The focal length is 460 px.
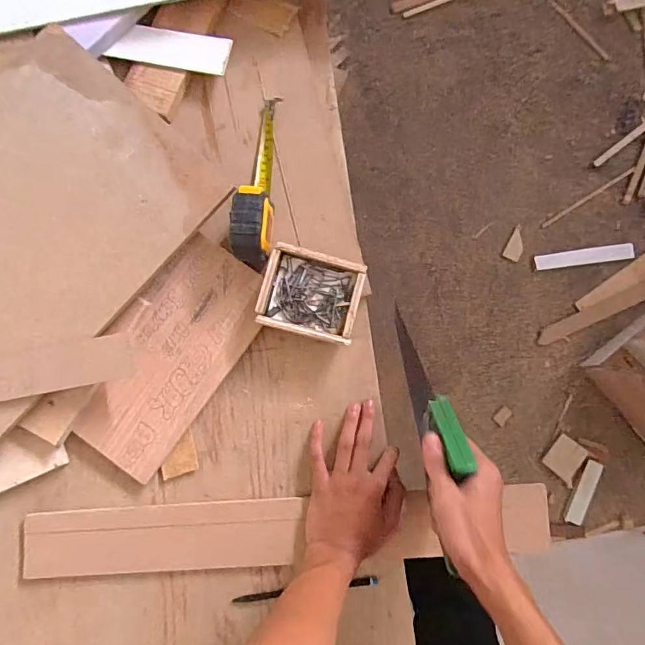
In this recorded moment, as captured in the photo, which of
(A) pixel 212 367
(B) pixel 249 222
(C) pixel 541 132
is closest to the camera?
(B) pixel 249 222

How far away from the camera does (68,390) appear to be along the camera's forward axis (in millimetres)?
516

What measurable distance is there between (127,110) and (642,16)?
1.506 metres

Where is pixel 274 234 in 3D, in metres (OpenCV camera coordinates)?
(-0.058, -0.107, 0.552)

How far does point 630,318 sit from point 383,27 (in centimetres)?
110.2

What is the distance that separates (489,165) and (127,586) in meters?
1.319

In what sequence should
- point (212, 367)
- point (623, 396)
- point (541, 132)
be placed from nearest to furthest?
point (212, 367)
point (623, 396)
point (541, 132)

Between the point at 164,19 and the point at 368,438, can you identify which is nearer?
the point at 368,438

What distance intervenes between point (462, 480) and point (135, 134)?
50.7 cm

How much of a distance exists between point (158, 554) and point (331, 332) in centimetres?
33.3

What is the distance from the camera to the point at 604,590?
1.200 m

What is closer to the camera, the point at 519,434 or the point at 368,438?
the point at 368,438

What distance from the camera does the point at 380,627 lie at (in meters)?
0.522

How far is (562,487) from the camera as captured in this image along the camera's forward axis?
121.8 centimetres

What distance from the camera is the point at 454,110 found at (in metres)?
1.351

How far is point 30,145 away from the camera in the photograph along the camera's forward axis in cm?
52.4

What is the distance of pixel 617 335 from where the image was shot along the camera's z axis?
125.2 centimetres

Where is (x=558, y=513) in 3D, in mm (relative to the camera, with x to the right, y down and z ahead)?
(631, 510, 1218)

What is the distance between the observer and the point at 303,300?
52.5 cm

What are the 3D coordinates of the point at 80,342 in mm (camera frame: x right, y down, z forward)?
(-274, 23, 517)

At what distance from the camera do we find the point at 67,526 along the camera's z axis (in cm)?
54.2

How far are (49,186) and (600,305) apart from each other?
1.313 m

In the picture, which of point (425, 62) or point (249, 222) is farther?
point (425, 62)
